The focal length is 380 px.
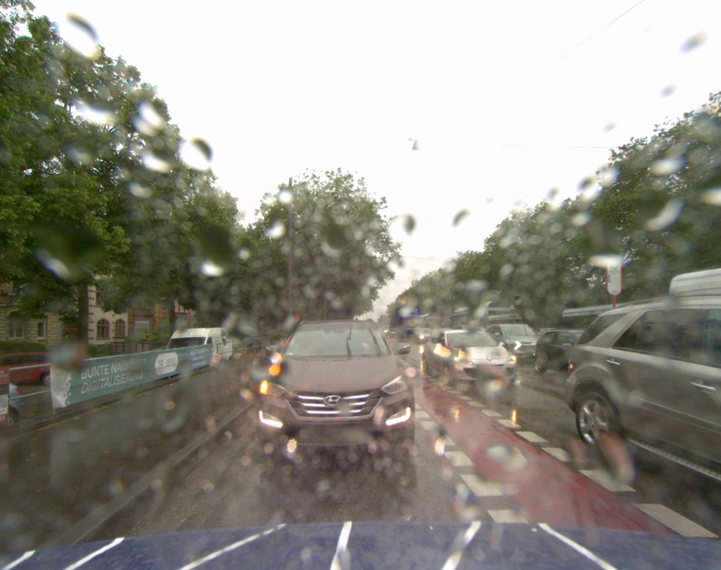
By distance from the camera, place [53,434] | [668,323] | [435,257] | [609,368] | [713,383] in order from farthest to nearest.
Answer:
[435,257] > [53,434] > [609,368] > [668,323] > [713,383]

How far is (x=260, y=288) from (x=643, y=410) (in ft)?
165

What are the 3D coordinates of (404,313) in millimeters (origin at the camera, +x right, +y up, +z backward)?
(4876, -3469, -44024)

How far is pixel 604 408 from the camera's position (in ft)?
14.4

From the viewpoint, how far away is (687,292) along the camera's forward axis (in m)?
7.06

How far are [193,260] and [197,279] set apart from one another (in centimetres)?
146

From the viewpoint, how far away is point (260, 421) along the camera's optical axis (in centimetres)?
386

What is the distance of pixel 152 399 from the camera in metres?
8.17

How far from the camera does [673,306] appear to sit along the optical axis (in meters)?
7.26

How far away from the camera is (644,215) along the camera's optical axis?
36.8m

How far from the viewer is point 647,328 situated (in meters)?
4.16

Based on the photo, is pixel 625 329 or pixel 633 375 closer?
pixel 633 375

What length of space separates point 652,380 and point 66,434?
7609 millimetres

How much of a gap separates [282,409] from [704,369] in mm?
3809

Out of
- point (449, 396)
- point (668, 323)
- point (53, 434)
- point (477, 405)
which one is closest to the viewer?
point (668, 323)

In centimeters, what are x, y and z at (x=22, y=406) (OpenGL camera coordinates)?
(-477, -171, -504)

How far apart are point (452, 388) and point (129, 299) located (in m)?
30.2

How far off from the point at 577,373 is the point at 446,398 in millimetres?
4218

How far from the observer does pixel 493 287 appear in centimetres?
6796

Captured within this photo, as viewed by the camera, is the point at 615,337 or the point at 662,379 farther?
the point at 615,337

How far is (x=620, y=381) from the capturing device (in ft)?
13.2

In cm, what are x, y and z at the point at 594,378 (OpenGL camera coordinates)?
(277, -112, -452)

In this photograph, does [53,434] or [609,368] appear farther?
[53,434]
